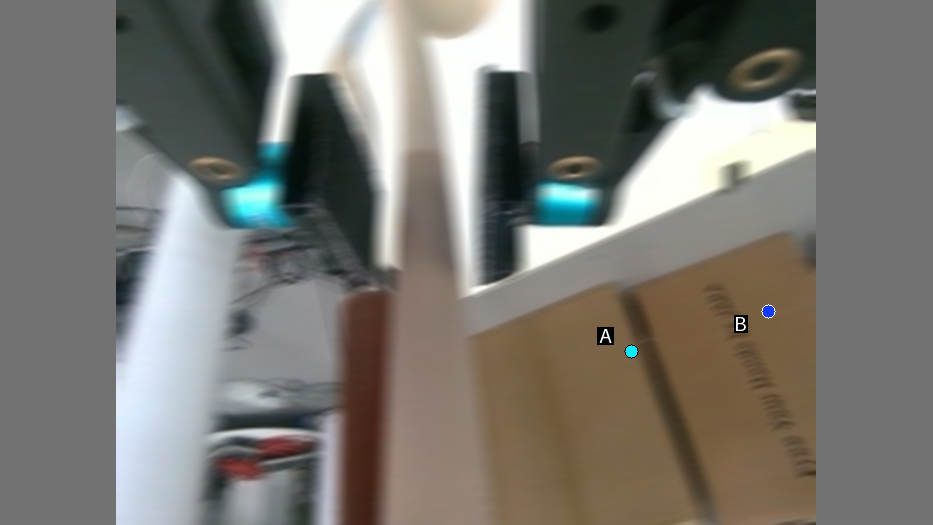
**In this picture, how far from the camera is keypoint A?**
Looks like 177 cm.

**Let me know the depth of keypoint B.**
About 167 cm.

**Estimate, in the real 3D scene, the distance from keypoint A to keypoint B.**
It comes to 50 cm.

